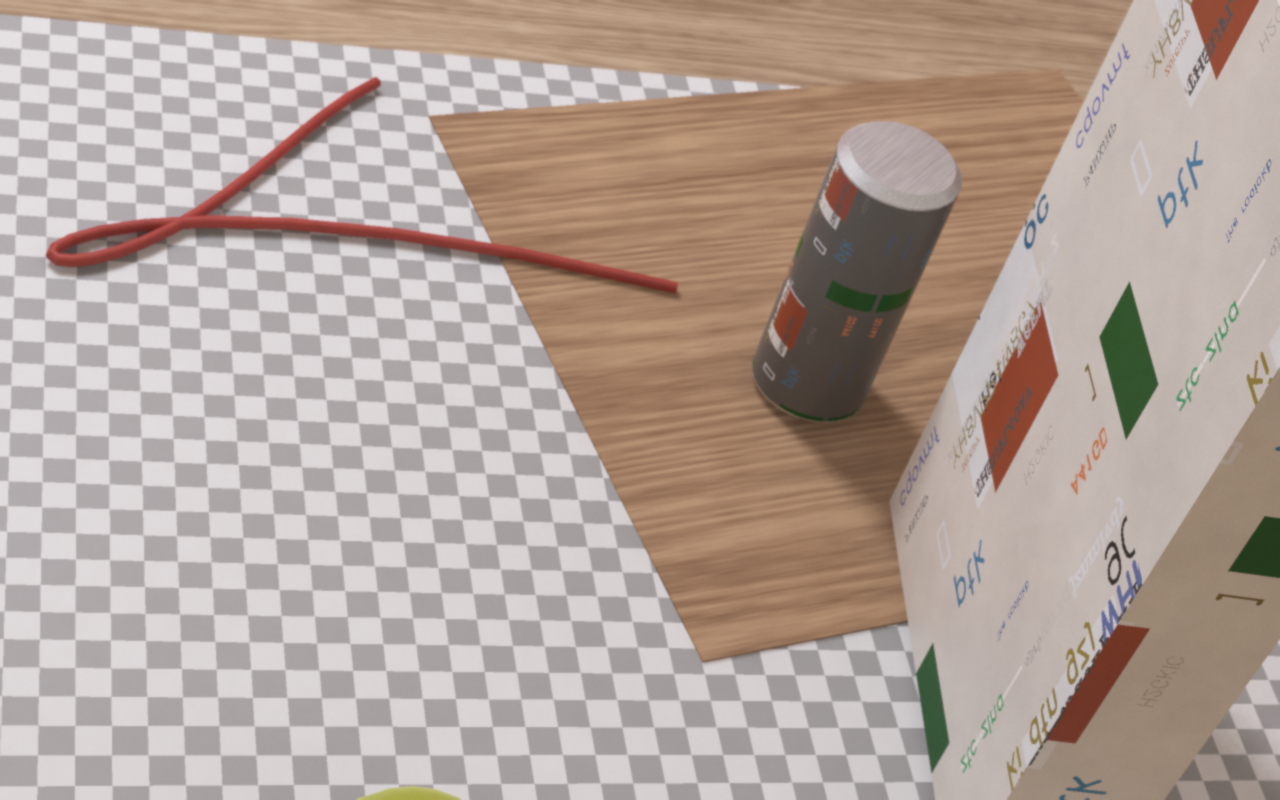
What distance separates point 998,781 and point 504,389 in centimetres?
28.0

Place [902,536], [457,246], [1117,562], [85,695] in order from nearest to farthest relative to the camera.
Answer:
1. [1117,562]
2. [85,695]
3. [902,536]
4. [457,246]

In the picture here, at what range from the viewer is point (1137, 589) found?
0.702 metres

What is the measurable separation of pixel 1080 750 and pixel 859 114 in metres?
0.469

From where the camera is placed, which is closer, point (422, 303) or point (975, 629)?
point (975, 629)

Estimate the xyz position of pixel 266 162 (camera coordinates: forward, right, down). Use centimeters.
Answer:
(100.3, -16.8, -10.7)

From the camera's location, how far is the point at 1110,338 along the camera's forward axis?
0.751 meters

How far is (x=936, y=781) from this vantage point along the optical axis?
85.3 centimetres

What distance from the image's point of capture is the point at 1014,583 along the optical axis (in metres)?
0.804

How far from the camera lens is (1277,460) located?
0.660 metres

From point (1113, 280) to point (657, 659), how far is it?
0.778 feet

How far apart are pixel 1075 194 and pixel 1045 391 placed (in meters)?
0.071

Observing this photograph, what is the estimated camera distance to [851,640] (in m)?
0.900

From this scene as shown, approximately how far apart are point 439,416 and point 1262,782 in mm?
366

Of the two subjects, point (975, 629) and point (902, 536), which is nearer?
point (975, 629)

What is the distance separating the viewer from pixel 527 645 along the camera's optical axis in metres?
0.858

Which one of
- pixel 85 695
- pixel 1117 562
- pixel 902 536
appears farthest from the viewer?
pixel 902 536

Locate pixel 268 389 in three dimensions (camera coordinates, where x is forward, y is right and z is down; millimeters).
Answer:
(917, -152, -4)

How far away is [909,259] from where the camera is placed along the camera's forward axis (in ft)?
2.986

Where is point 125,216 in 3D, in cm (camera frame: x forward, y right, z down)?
(96.7, -22.2, -7.9)

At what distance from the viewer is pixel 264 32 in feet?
7.148

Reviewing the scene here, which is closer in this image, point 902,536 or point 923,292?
point 902,536

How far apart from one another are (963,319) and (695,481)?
0.616ft
